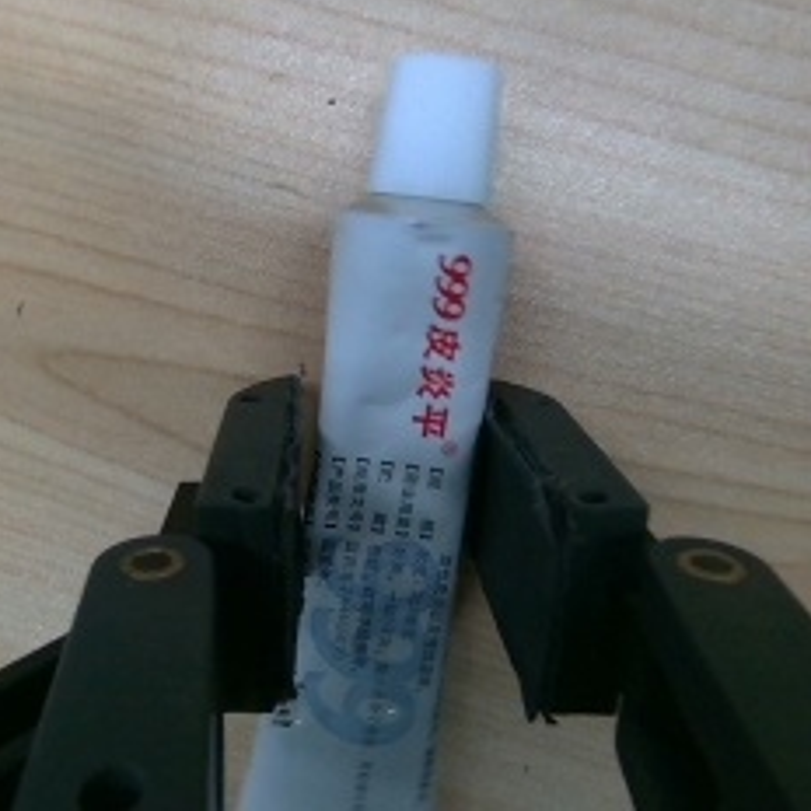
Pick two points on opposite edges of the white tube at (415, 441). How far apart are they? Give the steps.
Real size ≈ 1.7 cm
Edge pixels: (318, 428), (474, 450)
Size in the image = √((474 - 318)² + (450 - 428)²) = 158 px
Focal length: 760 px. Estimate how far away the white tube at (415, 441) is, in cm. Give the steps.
Depth = focal length × real size / size in the image = 760 × 1.7 / 158 = 8.2 cm
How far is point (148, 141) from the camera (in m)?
0.107
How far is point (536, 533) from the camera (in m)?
0.073
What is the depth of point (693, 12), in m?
0.097
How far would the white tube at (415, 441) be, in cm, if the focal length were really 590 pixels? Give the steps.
Depth = focal length × real size / size in the image = 590 × 1.7 / 158 = 6.3 cm
